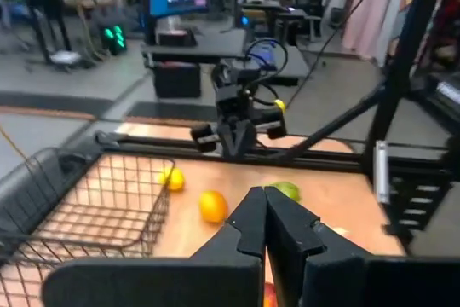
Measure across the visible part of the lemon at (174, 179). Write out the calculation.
Real size ~ 6.5 cm
Edge pixels: (158, 179), (184, 179)
Size in the image = 184 - 158 = 26 px
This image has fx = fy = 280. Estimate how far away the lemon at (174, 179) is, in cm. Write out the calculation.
Depth = focal length * real size / size in the image = 280 * 6.5 / 26 = 70.0 cm
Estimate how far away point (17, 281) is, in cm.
44.7
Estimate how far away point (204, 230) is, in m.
0.563
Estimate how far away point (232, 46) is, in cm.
146.5
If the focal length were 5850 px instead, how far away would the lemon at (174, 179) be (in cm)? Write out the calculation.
Depth = focal length * real size / size in the image = 5850 * 6.5 / 26 = 1462.5 cm
